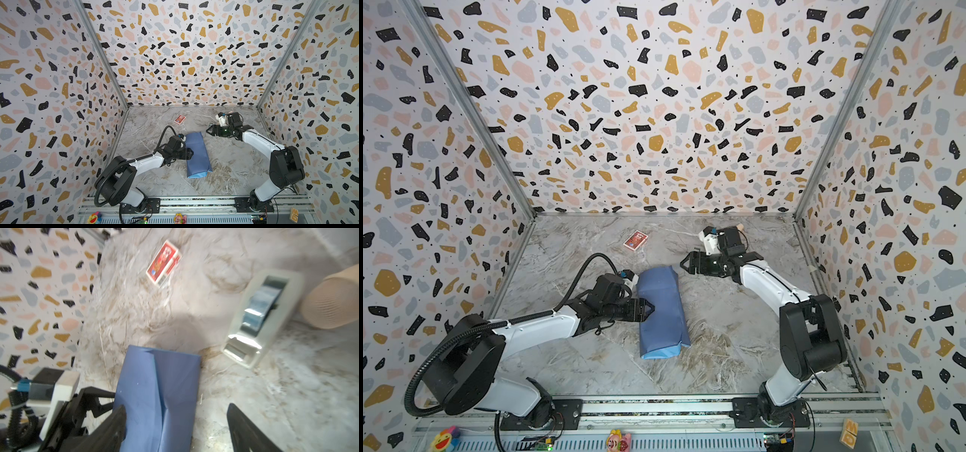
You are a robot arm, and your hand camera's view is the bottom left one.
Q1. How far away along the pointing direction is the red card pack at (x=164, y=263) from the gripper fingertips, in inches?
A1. about 11.1 in

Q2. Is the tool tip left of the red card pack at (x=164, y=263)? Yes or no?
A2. no

